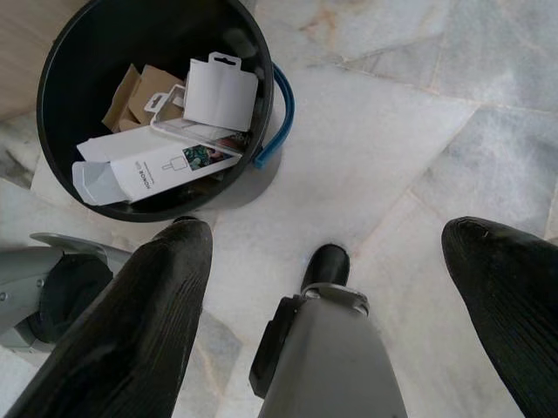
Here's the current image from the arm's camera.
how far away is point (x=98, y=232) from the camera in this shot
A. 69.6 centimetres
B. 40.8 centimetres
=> A
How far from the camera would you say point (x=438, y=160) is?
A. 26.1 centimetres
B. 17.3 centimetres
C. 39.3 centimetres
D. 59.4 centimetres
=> D
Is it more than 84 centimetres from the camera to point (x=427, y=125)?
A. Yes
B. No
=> B
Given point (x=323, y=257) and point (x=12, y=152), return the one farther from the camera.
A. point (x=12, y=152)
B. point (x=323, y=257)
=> A
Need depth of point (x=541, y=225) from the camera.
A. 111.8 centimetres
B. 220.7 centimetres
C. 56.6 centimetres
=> C
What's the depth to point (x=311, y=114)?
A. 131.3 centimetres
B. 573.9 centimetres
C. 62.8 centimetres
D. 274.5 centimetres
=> C
